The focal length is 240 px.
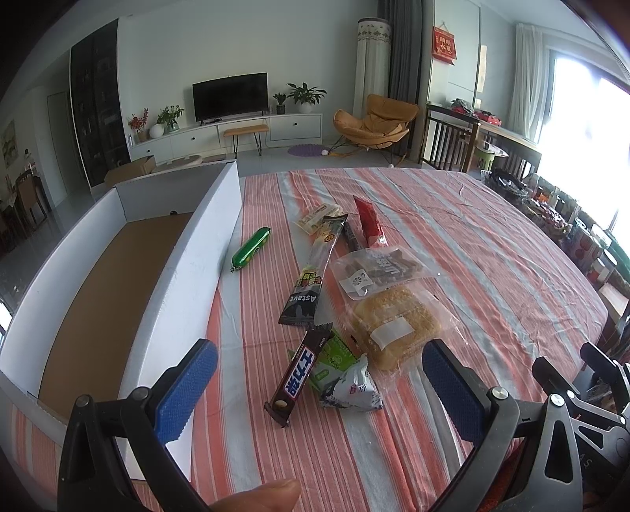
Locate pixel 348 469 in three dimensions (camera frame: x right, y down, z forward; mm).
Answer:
(27, 177, 161)

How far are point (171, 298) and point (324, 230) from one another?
26.4 centimetres

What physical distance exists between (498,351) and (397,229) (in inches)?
11.02

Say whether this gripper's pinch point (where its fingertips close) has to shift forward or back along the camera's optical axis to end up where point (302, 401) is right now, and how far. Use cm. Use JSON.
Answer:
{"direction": "forward", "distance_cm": 8.1}

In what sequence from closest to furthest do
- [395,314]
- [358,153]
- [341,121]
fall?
[395,314]
[341,121]
[358,153]

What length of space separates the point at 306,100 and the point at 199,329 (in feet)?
9.68

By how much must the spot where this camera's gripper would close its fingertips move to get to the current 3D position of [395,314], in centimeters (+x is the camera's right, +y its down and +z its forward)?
(7.8, 1.0, 10.1)

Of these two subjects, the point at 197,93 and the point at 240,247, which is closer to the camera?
the point at 240,247

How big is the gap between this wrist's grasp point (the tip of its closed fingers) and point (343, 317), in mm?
160

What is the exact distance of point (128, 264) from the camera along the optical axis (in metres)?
0.34

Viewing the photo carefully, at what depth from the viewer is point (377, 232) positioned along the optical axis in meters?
0.38

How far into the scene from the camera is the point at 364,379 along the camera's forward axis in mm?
181

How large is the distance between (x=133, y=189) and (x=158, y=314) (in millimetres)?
437

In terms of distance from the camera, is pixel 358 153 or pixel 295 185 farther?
pixel 358 153

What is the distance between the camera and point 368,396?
7.43 inches

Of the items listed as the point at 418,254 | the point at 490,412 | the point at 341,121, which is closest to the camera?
the point at 490,412

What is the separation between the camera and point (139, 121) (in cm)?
195.6

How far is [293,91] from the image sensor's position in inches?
90.92

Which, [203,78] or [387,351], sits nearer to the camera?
[387,351]

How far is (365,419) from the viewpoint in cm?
19.8

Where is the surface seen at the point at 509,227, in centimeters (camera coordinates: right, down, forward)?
(49.6, -11.2, 48.1)

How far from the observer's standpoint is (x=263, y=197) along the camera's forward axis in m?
0.51

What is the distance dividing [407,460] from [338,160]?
2408mm

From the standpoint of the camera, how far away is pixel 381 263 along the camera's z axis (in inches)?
12.23

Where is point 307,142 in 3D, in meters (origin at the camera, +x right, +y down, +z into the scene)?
(-0.136, -1.541, 2.646)

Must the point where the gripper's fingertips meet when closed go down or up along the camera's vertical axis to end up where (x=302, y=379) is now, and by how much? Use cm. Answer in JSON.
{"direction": "down", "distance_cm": 6.4}

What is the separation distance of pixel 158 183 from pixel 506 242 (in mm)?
776
